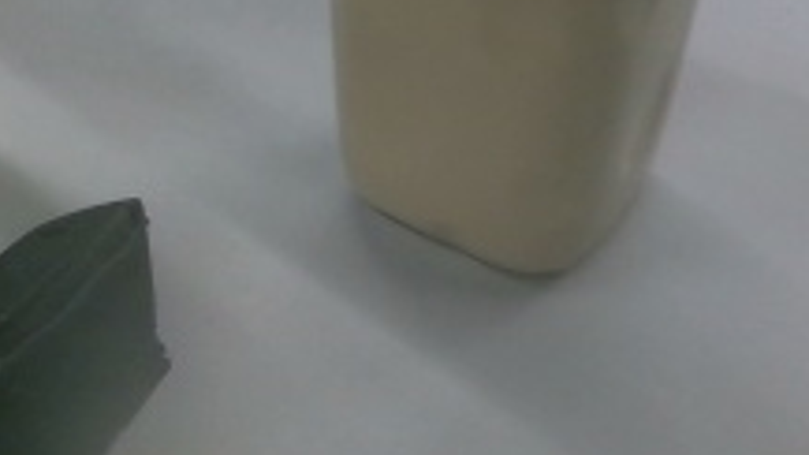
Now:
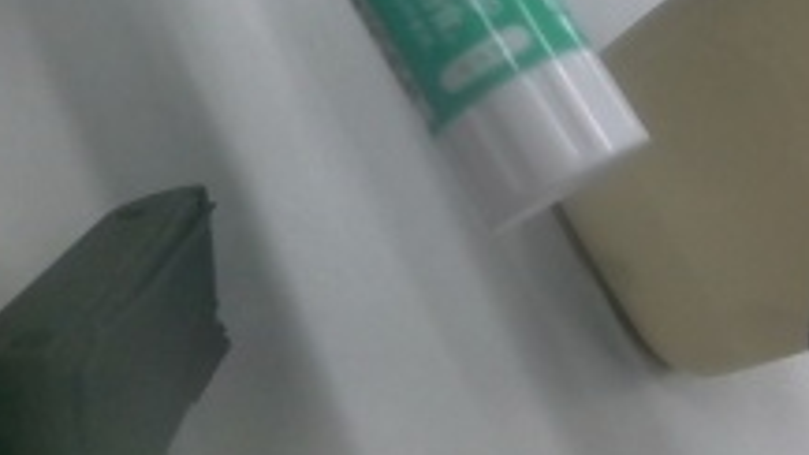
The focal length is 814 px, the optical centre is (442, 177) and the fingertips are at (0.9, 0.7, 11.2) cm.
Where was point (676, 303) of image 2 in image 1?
[494, 225]
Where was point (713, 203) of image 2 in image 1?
[445, 139]
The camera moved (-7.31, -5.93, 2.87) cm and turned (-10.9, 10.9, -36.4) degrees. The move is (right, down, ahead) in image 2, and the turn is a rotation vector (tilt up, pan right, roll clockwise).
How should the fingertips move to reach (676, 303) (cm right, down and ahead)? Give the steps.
In image 1: (494, 225)
Lens distortion: small
With the camera's turn undone = (494, 225) rotated by (10.9, -10.9, 36.4) degrees = (357, 53)
Parallax in x = 357 - 676 = -319 px
Pixels from centre = 357 - 442 = -85 px
Depth = (focal length * move right - pixels from centre * move ahead) / parallax = (814 * (-7.31) - (-85) * 2.87) / (-319) = (-5950.34 - (-243.95)) / (-319) = -5706.39 / (-319) = 17.9 cm
Right of the camera = (x - centre x) * depth / focal length = (676 - 442) * 17.9 / 814 = 5.1 cm
Down from the camera = (y - centre y) * depth / focal length = (303 - 177) * 17.9 / 814 = 2.8 cm
From the fingertips = (right, down, depth) - fingertips = (5.1, 2.8, 17.9) - (0.9, 0.7, 11.2) = (4.2, 2.1, 6.7) cm
Would closing now pinch that exact spot? no
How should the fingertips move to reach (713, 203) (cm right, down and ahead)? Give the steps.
In image 1: (445, 139)
Lens distortion: small
With the camera's turn undone = (445, 139) rotated by (10.9, -10.9, 36.4) degrees = (369, -50)
Parallax in x = 369 - 713 = -344 px
Pixels from centre = 369 - 442 = -73 px
Depth = (focal length * move right - pixels from centre * move ahead) / parallax = (814 * (-7.31) - (-73) * 2.87) / (-344) = (-5950.34 - (-209.51)) / (-344) = -5740.83 / (-344) = 16.7 cm
Right of the camera = (x - centre x) * depth / focal length = (713 - 442) * 16.7 / 814 = 5.6 cm
Down from the camera = (y - centre y) * depth / focal length = (203 - 177) * 16.7 / 814 = 0.5 cm
From the fingertips = (right, down, depth) - fingertips = (5.6, 0.5, 16.7) - (0.9, 0.7, 11.2) = (4.7, -0.2, 5.5) cm
Would closing now pinch that exact spot? no
